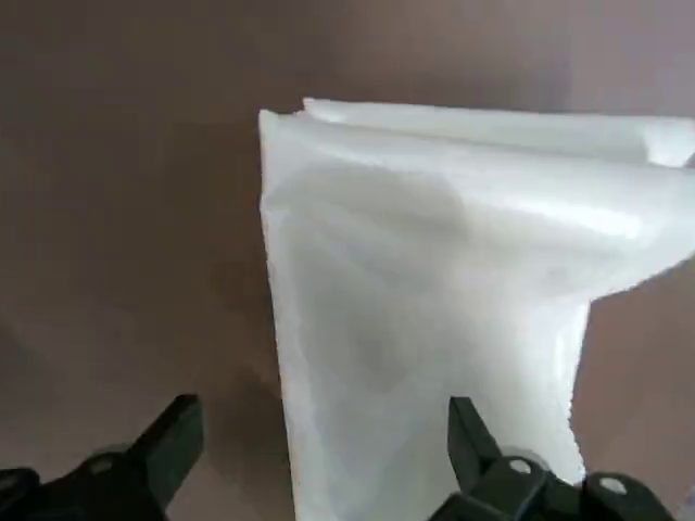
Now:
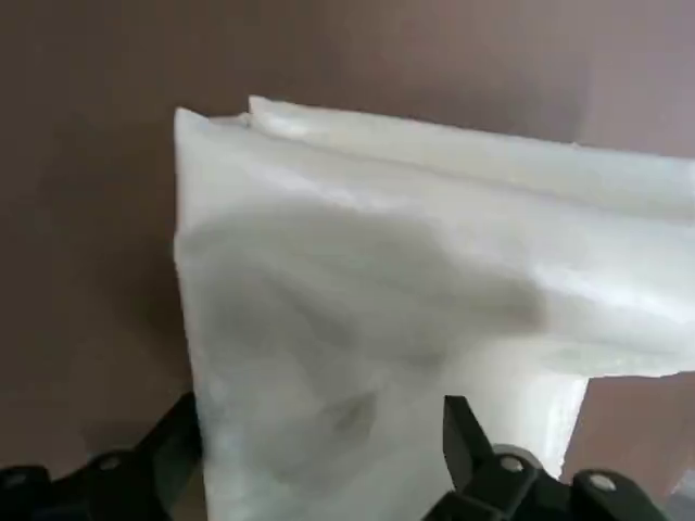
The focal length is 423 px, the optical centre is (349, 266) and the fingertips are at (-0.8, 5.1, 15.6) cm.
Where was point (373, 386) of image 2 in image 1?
[410, 322]
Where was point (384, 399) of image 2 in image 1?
[419, 336]
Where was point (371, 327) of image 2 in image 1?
[408, 266]
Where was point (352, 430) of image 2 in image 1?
[395, 363]
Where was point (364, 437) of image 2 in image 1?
[405, 373]
